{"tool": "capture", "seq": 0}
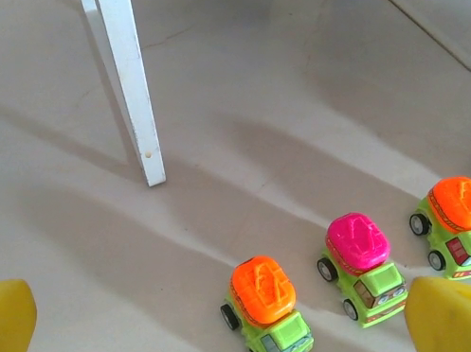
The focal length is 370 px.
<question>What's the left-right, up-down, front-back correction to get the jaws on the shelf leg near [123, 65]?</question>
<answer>0.041 m left / 0.038 m up / 0.095 m forward</answer>
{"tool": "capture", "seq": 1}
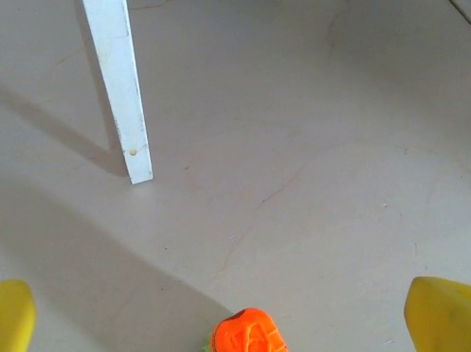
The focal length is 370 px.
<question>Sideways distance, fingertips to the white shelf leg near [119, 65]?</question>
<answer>0.032 m left</answer>
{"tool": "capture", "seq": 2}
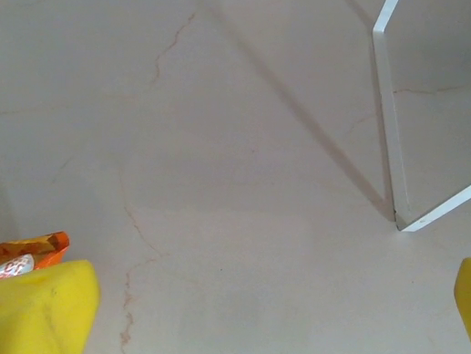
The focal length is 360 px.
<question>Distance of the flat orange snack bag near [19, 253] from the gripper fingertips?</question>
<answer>around 0.193 m</answer>
